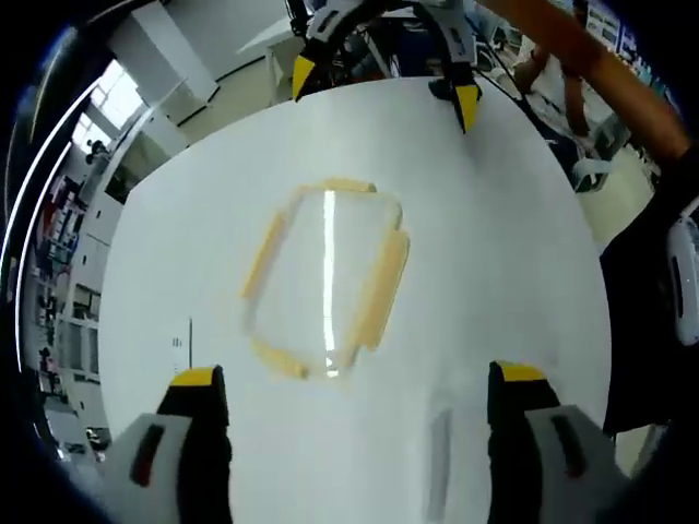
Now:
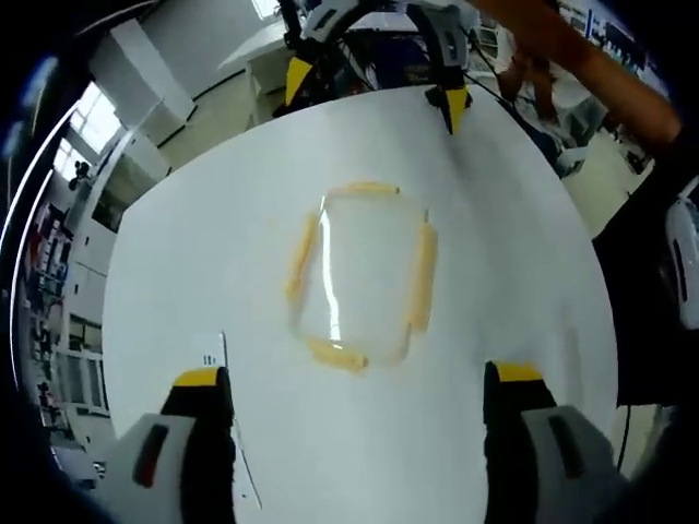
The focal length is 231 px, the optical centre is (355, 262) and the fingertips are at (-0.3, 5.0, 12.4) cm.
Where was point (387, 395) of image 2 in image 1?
[326, 409]
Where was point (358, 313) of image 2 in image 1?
[308, 320]
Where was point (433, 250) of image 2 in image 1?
[398, 257]
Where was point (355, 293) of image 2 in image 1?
[307, 298]
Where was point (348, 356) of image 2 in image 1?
[292, 364]
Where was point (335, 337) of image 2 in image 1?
[281, 343]
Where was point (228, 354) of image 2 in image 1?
[193, 340]
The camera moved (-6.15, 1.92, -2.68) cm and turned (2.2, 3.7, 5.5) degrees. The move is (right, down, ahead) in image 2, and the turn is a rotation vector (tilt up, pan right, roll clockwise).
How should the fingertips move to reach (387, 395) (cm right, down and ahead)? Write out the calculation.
Same point in image 1: (326, 409)
Lens distortion: too large to triangulate
Estimated depth ≈ 21.2 cm
Right of the camera ≈ 3.4 cm
Down from the camera ≈ 14.1 cm
Offset = (right, down, depth) − fingertips = (3.4, 14.1, 21.2) − (-0.3, 5.0, 12.4) = (3.7, 9.1, 8.8) cm
Would the fingertips close on that exact spot? no
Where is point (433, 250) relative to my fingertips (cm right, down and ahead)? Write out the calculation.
Same point in image 1: (398, 257)
Lens distortion: small
Without the rotation = (398, 257) rotated by (-2.2, -3.7, -5.5) degrees = (382, 263)
Disparity in x = 382 − 433 = -51 px
Pixels from centre = 382 − 355 = 27 px
Depth = (focal length × move right − pixels from centre × move ahead) / disparity = (231 × (-6.15) − 27 × (-2.68)) / (-51) = (-1420.65 − (-72.36)) / (-51) = -1348.29 / (-51) = 26.4 cm
Right of the camera ≈ 9.3 cm
Down from the camera ≈ -1.4 cm
Offset = (right, down, depth) − fingertips = (9.3, -1.4, 26.4) − (-0.3, 5.0, 12.4) = (9.6, -6.4, 14.0) cm
Would the fingertips close on that exact spot? no
